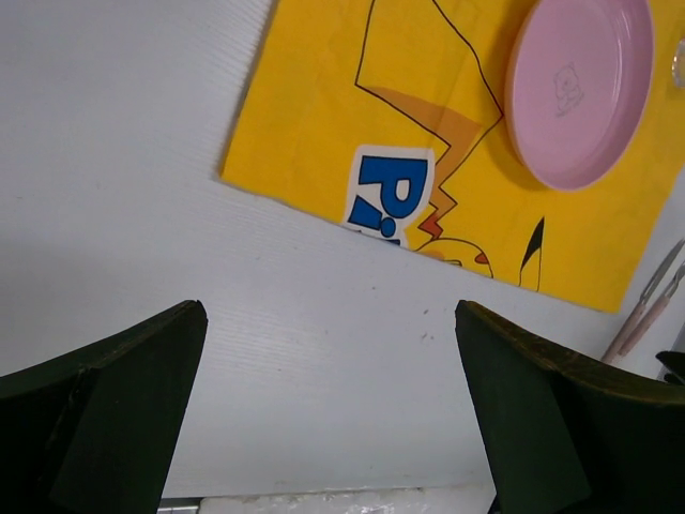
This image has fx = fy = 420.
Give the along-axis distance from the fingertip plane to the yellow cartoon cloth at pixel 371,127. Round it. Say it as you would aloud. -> Twenty centimetres
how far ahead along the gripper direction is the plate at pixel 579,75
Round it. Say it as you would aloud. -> Thirty-two centimetres
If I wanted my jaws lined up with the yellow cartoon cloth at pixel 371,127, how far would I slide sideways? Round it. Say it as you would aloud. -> Three centimetres to the right
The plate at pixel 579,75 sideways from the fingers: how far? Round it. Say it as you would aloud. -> Twenty-four centimetres to the right
